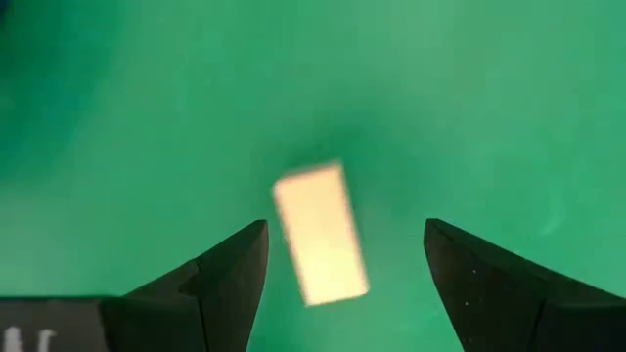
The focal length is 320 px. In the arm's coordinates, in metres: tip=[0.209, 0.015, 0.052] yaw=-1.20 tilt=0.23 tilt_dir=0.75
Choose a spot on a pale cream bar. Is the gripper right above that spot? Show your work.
Pale cream bar: at (321, 235)
Where the gripper would land: (344, 209)
Gap right in the image ~ -0.011 m
Gap up in the image ~ -0.012 m
Image right, in the arm's axes = (cos(yaw), sin(yaw)) = (cos(-1.20), sin(-1.20)) = (0.362, -0.932)
Image up, in the arm's axes = (-sin(yaw), cos(yaw)) = (0.932, 0.362)
Move = gap right * image right + gap up * image up = -0.011 * (0.362, -0.932) + (-0.012) * (0.932, 0.362) = (-0.015, 0.006) m
New position = tip + move = (0.209, 0.015) + (-0.015, 0.006) = (0.194, 0.021) m
Length of the move = sqrt((-0.015)**2 + 0.006**2) = 0.016 m
Lined up (within 0.02 m)? 0.016 < 0.02, so yes
